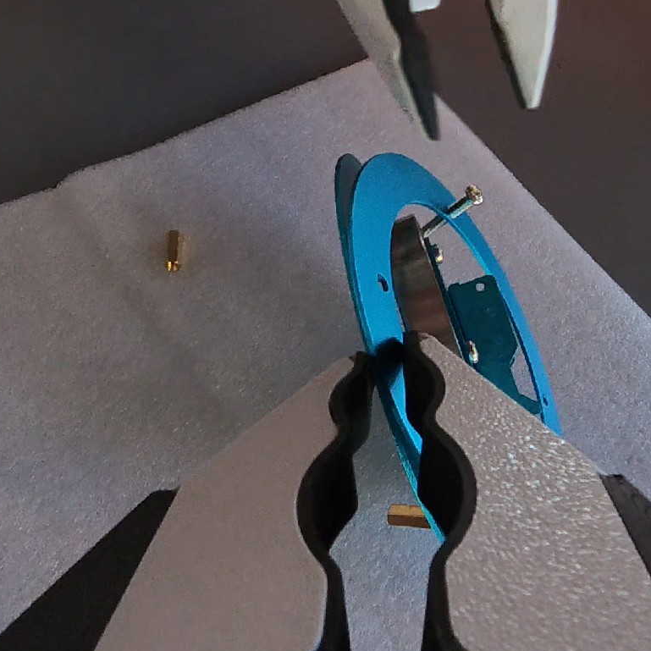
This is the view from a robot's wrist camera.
Camera-to-surface at (90, 223) range?
=> Maybe 28.4 cm.
Please report the distance between the lens and the surface at (586, 399).
=> The surface at (586, 399) sits about 26.0 cm away.
How distant is the surface at (538, 350) from the surface at (206, 582)?
=> 21.6 cm
